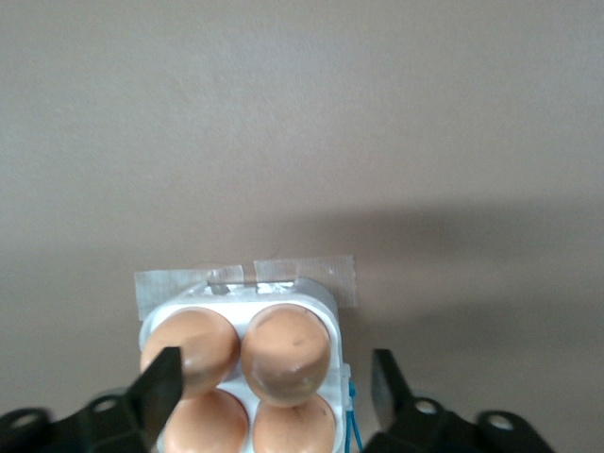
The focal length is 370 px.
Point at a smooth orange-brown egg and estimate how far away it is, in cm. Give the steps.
Pixel: (303, 428)
Edge pixels: (254, 423), (334, 423)
Apparent size = 334 - 254 = 80 px
Real size: about 3.8 cm
Distance from the camera = focal length * real size / apparent size = 370 * 3.8 / 80 = 17.6 cm
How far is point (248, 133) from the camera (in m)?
0.199
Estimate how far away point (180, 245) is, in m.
0.214
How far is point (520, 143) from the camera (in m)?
0.187
